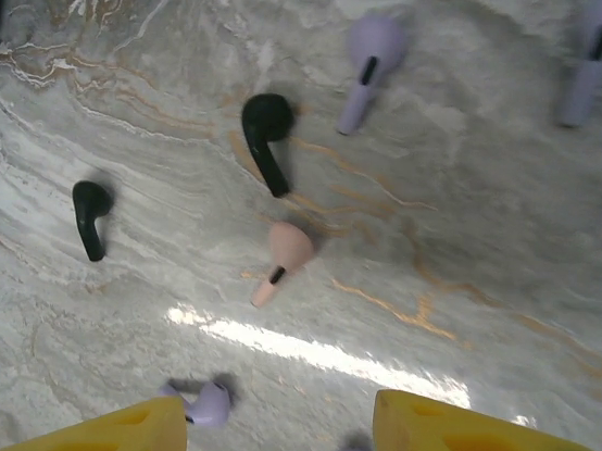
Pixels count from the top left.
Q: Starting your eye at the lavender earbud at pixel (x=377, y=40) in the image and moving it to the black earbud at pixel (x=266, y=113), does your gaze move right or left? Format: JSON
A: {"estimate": "left"}
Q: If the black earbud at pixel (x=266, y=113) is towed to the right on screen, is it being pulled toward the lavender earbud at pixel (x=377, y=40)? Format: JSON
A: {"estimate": "yes"}
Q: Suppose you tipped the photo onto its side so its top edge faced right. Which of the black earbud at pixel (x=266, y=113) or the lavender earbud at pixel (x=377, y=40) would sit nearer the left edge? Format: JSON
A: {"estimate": "the black earbud"}
